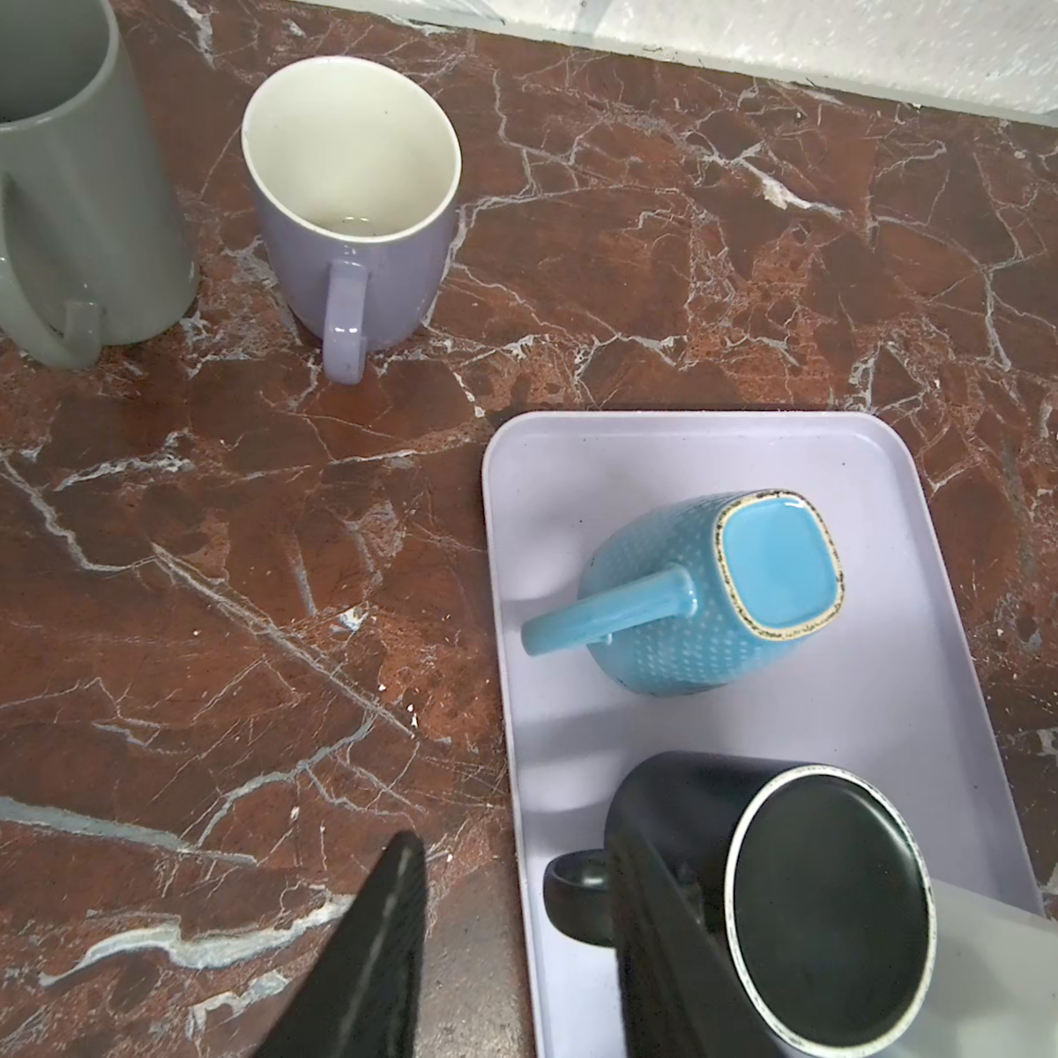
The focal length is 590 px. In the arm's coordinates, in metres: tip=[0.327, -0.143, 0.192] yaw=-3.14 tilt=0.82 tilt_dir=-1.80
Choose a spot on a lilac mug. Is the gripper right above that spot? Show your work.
Lilac mug: pixel (353, 201)
Spot straight below the gripper: (414, 790)
Error right in the picture ~ -0.049 m
Error up in the picture ~ 0.273 m
Picture right, in the arm's axes = (cos(yaw), sin(yaw)) = (cos(-3.14), sin(-3.14)) = (-1.000, -0.002)
Picture up, in the arm's axes = (-sin(yaw), cos(yaw)) = (0.002, -1.000)
Move = error right * picture right + error up * picture up = -0.049 * (-1.000, -0.002) + 0.273 * (0.002, -1.000) = (0.050, -0.273) m
Goal = tip + move = (0.327, -0.143) + (0.050, -0.273) = (0.377, -0.416) m
Distance to move = sqrt(0.050**2 + (-0.273)**2) = 0.278 m
Lined up (within 0.02 m)? 0.278 >= 0.02, so no
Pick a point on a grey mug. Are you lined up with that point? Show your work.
Grey mug: pixel (25, 175)
Spot straight below the gripper: (414, 790)
Error right in the picture ~ -0.145 m
Error up in the picture ~ 0.184 m
Picture right, in the arm's axes = (cos(yaw), sin(yaw)) = (cos(-3.14), sin(-3.14)) = (-1.000, -0.002)
Picture up, in the arm's axes = (-sin(yaw), cos(yaw)) = (0.002, -1.000)
Move = error right * picture right + error up * picture up = -0.145 * (-1.000, -0.002) + 0.184 * (0.002, -1.000) = (0.145, -0.184) m
Goal = tip + move = (0.327, -0.143) + (0.145, -0.184) = (0.472, -0.327) m
Distance to move = sqrt(0.145**2 + (-0.184)**2) = 0.234 m
Lined up (within 0.02 m)? 0.234 >= 0.02, so no
